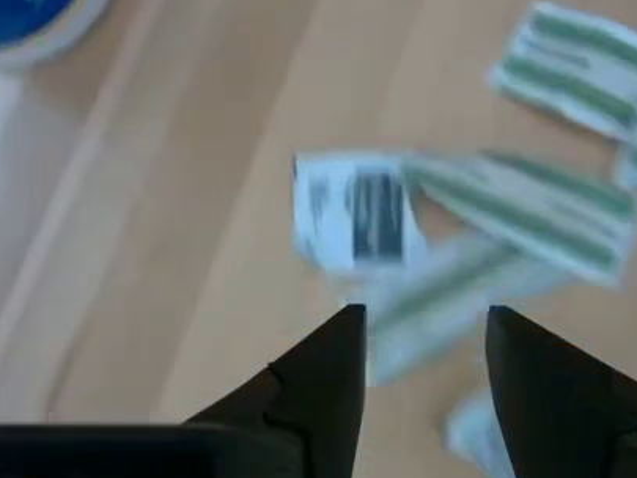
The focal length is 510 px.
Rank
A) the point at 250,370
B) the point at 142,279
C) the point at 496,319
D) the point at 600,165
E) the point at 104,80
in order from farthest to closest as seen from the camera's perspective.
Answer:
the point at 104,80 → the point at 142,279 → the point at 250,370 → the point at 600,165 → the point at 496,319

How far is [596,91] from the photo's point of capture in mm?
180

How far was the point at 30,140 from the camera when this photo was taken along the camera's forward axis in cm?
27.3

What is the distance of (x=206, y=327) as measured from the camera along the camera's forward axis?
216 millimetres

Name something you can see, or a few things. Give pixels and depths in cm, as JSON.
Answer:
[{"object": "white packet", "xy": [356, 209], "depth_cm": 20.3}]

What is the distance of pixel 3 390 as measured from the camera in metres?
0.243

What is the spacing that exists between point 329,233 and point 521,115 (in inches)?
3.48

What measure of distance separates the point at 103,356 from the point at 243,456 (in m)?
0.211

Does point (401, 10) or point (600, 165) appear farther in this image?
point (401, 10)

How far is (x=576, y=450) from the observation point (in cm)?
6.4

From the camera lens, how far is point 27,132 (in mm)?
275

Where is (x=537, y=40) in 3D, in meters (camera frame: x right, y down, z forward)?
(0.087, -0.080, 0.194)

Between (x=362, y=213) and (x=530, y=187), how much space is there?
6.5 cm

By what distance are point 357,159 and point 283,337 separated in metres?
0.077

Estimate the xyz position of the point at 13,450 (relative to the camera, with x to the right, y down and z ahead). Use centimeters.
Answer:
(-2.1, 1.4, 3.7)

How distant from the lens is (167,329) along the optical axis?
0.222m

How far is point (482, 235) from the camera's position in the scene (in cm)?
18.5

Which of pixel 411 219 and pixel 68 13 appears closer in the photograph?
pixel 411 219
